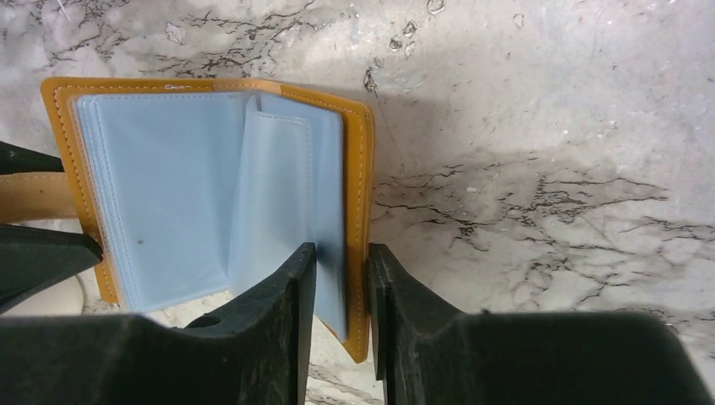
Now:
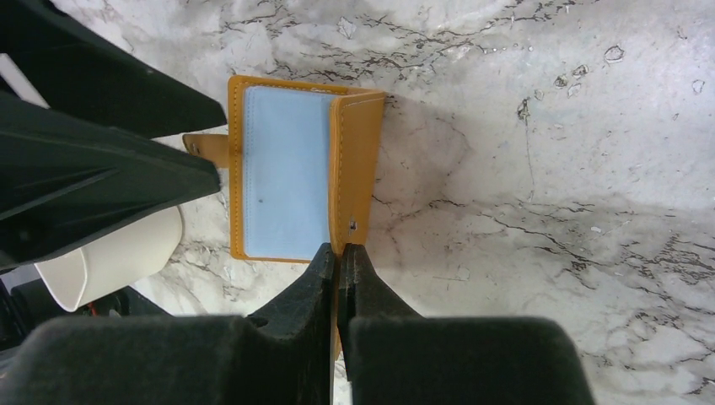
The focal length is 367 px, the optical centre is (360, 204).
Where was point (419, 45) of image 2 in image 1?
[251, 36]
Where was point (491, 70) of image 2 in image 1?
[327, 47]
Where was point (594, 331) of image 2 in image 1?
[499, 292]
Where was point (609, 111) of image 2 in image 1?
[448, 64]
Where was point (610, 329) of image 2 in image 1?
[513, 287]
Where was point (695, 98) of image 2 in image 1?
[520, 33]
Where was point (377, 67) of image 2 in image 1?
[218, 70]
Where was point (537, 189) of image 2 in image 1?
[406, 161]
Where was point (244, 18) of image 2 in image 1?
[70, 44]
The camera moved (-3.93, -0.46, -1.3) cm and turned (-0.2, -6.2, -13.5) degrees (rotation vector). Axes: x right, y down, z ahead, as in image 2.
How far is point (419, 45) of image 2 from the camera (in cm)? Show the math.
Same point in image 1: (251, 36)
Lens distortion: small
Without the rotation = (251, 36) rotated by (0.2, 6.2, 13.5) degrees = (334, 22)
Parallax in x = 334 - 419 = -85 px
Pixels from centre = 334 - 360 = -26 px
Depth = (focal length * move right - pixels from centre * move ahead) / parallax = (367 * (-3.93) - (-26) * (-1.3)) / (-85) = (-1442.31 - 33.8) / (-85) = -1476.11 / (-85) = 17.4 cm
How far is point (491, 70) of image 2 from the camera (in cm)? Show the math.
Same point in image 1: (327, 47)
Lens distortion: small
Without the rotation = (327, 47) rotated by (0.2, 6.2, 13.5) degrees = (404, 47)
Parallax in x = 404 - 491 = -87 px
Pixels from centre = 404 - 360 = 44 px
Depth = (focal length * move right - pixels from centre * move ahead) / parallax = (367 * (-3.93) - 44 * (-1.3)) / (-87) = (-1442.31 - (-57.2)) / (-87) = -1385.11 / (-87) = 15.9 cm
